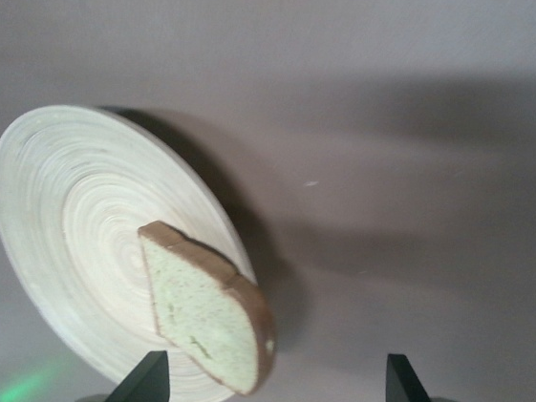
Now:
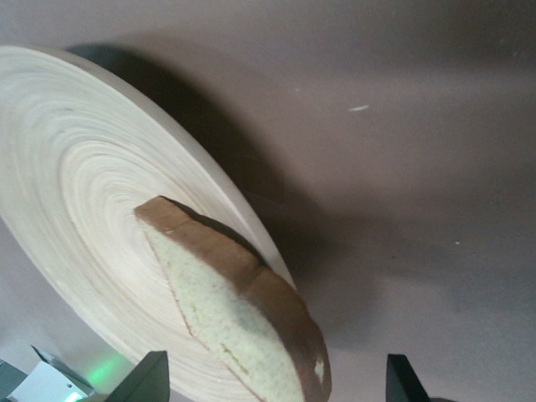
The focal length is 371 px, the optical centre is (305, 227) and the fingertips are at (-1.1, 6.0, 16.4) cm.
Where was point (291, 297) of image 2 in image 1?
[259, 294]
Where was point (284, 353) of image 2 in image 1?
[249, 331]
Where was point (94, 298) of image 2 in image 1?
[63, 302]
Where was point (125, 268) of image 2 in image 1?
[103, 277]
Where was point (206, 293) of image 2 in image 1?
[192, 293]
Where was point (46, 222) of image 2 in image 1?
[38, 231]
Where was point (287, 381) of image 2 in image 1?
[246, 354]
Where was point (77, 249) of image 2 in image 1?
[60, 257]
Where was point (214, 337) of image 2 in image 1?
[185, 331]
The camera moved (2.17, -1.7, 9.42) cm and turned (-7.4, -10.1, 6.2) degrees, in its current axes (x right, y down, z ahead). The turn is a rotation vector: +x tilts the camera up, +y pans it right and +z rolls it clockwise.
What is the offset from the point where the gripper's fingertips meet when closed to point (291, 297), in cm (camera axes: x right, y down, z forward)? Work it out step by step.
Same point in image 1: (259, 294)
Lens distortion: small
Without the rotation = (259, 294) rotated by (7.4, 10.1, -6.2) degrees = (330, 246)
Disparity in y = 246 - 297 = -51 px
Pixels from centre = 246 - 227 = 19 px
Depth = (focal length * move down - pixels from centre * move ahead) / disparity = (371 * (-1.7) - 19 * 9.42) / (-51) = (-630.7 - 178.98) / (-51) = -809.68 / (-51) = 15.9 cm
Right of the camera = (x - centre x) * depth / focal length = (291 - 305) * 15.9 / 371 = -0.6 cm
Down from the camera = (y - centre y) * depth / focal length = (297 - 227) * 15.9 / 371 = 3.0 cm
Offset = (right, down, depth) - fingertips = (-0.6, 3.0, 15.9) - (-1.1, 6.0, 16.4) = (0.5, -3.0, -0.5) cm
Between the fingers? no
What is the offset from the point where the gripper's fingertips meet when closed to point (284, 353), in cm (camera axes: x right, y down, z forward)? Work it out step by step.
Same point in image 1: (249, 331)
Lens distortion: small
Without the rotation = (249, 331) rotated by (7.4, 10.1, -6.2) degrees = (324, 282)
Disparity in y = 282 - 353 = -71 px
Pixels from centre = 282 - 227 = 55 px
Depth = (focal length * move down - pixels from centre * move ahead) / disparity = (371 * (-1.7) - 55 * 9.42) / (-71) = (-630.7 - 518.1) / (-71) = -1148.8 / (-71) = 16.2 cm
Right of the camera = (x - centre x) * depth / focal length = (284 - 305) * 16.2 / 371 = -0.9 cm
Down from the camera = (y - centre y) * depth / focal length = (353 - 227) * 16.2 / 371 = 5.5 cm
Offset = (right, down, depth) - fingertips = (-0.9, 5.5, 16.2) - (-1.1, 6.0, 16.4) = (0.2, -0.5, -0.2) cm
Between the fingers? yes
